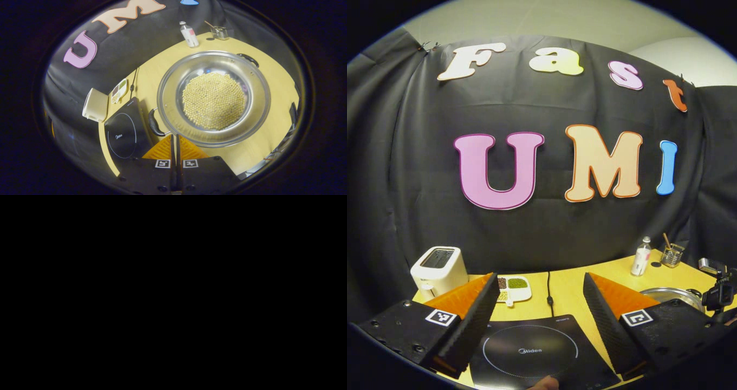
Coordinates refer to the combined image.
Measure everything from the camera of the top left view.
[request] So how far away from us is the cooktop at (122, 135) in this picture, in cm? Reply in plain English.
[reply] Measured from the camera, the cooktop at (122, 135) is 22.8 cm away.
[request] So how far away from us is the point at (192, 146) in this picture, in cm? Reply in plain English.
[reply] Measured from the camera, the point at (192, 146) is 10.2 cm away.
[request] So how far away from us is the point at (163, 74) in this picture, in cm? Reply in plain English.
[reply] Measured from the camera, the point at (163, 74) is 36.0 cm away.
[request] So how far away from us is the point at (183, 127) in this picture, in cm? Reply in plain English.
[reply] Measured from the camera, the point at (183, 127) is 19.7 cm away.
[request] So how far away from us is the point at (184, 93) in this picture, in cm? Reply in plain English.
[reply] Measured from the camera, the point at (184, 93) is 26.0 cm away.
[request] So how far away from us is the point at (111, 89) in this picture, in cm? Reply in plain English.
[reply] Measured from the camera, the point at (111, 89) is 52.1 cm away.
